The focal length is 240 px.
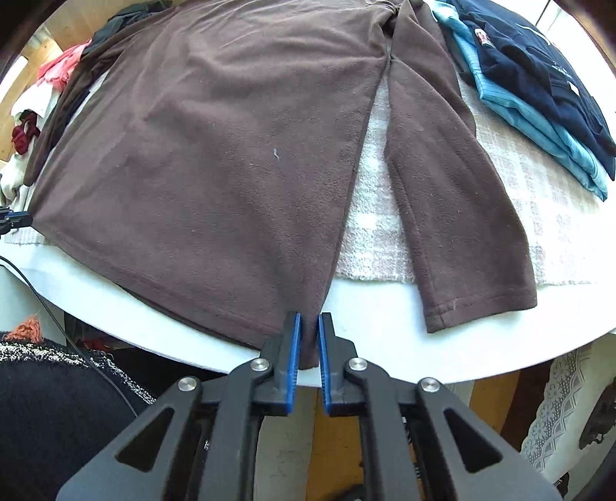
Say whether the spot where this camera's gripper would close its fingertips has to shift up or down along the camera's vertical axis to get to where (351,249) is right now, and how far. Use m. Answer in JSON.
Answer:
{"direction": "up", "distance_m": 0.041}

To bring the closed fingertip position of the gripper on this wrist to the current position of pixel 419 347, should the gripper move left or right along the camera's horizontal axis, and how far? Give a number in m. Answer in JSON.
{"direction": "right", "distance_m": 0.064}

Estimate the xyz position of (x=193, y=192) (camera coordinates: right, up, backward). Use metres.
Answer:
(-0.078, 0.044, -0.143)

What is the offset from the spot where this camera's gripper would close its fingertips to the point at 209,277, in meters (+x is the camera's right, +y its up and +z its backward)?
(-0.060, 0.025, -0.004)

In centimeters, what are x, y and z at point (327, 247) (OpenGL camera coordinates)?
(1.0, 0.5, -12.5)

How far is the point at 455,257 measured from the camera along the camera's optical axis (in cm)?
12.0

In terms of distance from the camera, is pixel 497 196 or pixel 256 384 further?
pixel 497 196

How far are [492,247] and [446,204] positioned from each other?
4.3cm

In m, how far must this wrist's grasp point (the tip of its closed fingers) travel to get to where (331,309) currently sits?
0.01

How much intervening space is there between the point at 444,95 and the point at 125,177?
0.909 ft

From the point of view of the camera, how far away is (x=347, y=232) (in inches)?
5.21

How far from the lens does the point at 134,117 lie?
0.16m

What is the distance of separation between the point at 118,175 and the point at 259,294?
0.17m

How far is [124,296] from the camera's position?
144 millimetres

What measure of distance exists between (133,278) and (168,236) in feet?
0.14

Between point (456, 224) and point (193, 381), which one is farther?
point (456, 224)

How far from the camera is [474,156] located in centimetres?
11.7

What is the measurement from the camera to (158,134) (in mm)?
151

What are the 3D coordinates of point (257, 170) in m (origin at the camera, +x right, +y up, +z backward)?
(-0.031, 0.053, -0.135)

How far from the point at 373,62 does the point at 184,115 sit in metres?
0.16

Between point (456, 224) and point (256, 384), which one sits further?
point (456, 224)

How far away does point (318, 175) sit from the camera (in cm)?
13.4

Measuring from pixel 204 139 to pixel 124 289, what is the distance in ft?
0.42

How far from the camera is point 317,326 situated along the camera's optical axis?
0.383 feet

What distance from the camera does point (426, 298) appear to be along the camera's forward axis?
119 millimetres
